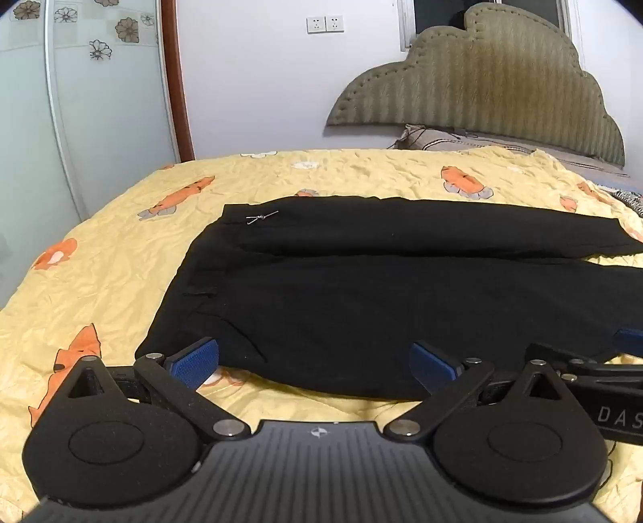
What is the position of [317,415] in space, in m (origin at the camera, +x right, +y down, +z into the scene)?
(0.000, 0.095, 0.184)

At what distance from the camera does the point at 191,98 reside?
1254 millimetres

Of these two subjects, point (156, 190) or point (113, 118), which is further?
point (113, 118)

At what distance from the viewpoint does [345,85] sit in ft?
4.003

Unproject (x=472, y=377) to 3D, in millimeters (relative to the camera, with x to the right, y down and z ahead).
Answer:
(49, 33, 83)

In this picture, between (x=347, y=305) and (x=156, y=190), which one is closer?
(x=347, y=305)

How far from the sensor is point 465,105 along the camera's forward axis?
1.182 meters

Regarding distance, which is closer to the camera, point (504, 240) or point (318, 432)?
point (318, 432)

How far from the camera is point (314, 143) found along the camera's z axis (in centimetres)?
139.3

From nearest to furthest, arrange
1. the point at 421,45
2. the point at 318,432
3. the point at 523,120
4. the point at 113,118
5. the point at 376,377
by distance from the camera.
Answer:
the point at 318,432, the point at 376,377, the point at 113,118, the point at 421,45, the point at 523,120

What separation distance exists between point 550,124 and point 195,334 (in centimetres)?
190.9

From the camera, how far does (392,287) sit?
0.847 feet

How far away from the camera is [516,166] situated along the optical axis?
2.168ft

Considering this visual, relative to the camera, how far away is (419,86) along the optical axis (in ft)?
3.800

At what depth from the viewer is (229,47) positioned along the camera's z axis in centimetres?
111.2

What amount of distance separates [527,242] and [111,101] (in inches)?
50.11

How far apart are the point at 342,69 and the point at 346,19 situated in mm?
275

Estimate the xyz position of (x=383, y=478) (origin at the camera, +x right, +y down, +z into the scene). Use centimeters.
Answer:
(1.3, 4.0, 4.7)

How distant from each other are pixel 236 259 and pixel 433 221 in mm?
248

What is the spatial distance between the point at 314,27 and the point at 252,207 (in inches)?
47.60

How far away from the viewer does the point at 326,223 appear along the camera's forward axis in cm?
37.8

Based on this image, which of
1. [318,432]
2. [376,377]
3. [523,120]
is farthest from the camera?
[523,120]

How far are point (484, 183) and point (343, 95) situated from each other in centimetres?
95.3
